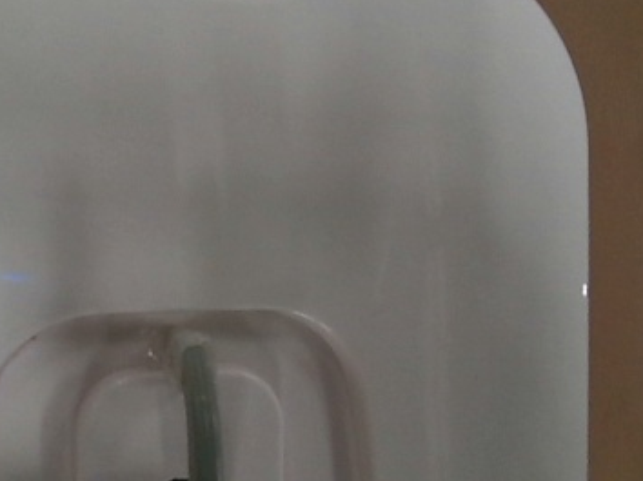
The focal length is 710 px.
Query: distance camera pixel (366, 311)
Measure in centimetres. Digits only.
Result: 20
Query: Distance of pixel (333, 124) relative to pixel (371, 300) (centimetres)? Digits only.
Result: 5
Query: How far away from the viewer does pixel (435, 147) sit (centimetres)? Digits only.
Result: 20
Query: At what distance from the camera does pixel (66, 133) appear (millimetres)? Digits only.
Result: 167
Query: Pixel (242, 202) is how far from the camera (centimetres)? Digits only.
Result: 18
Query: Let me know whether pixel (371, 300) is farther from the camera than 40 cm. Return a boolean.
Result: false
